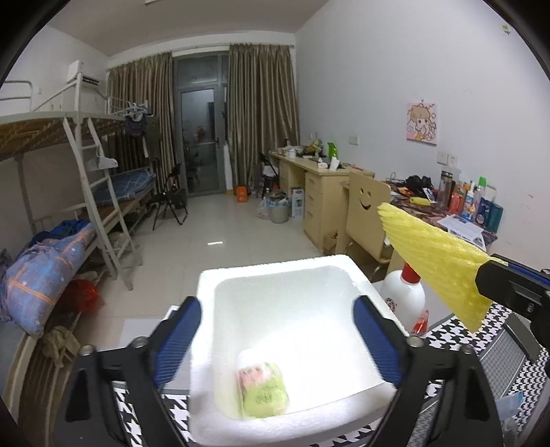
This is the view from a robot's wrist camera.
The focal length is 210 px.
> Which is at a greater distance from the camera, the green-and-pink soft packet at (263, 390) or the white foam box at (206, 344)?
the green-and-pink soft packet
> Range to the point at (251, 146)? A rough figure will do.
324 cm
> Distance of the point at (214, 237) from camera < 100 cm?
no
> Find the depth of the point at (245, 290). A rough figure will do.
22 cm
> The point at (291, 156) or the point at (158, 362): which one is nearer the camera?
the point at (158, 362)
